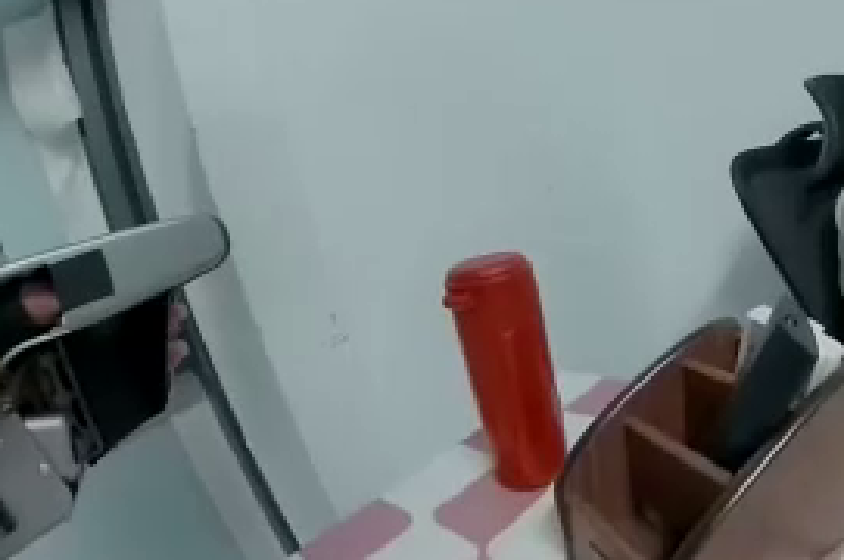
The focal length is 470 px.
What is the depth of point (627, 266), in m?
1.175
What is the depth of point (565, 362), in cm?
99.5
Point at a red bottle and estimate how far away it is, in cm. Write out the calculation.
Pixel: (499, 371)
Endpoints: (473, 382), (551, 363)
Size in pixels = √((551 − 473)² + (382 − 363)²) = 80 px
True size ≈ 5.8 cm
Depth = focal length × true size ÷ size in pixels = 470 × 5.8 ÷ 80 = 34.1 cm
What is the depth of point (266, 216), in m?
0.473
